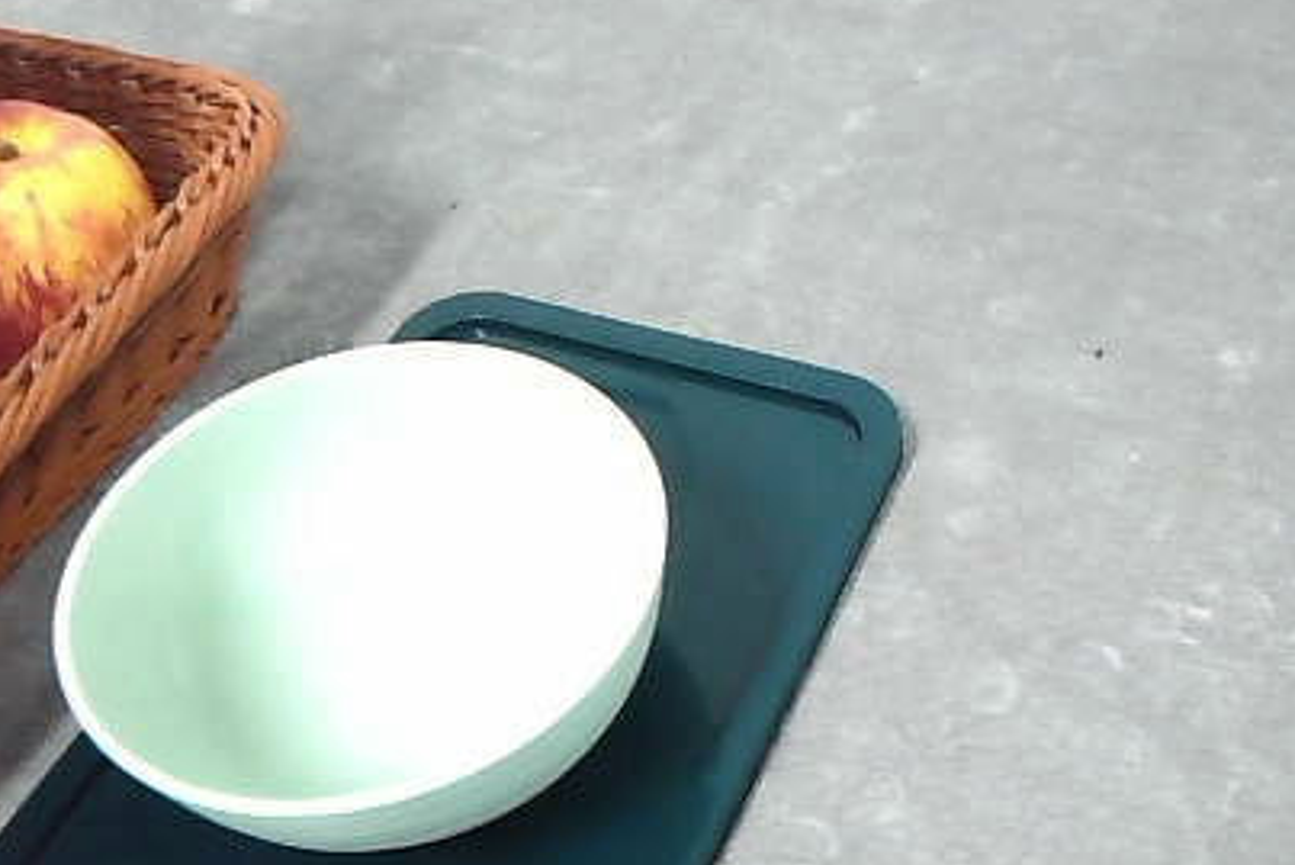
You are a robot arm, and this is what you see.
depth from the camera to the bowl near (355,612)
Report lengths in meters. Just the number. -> 0.371
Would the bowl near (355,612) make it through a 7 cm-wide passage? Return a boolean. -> False
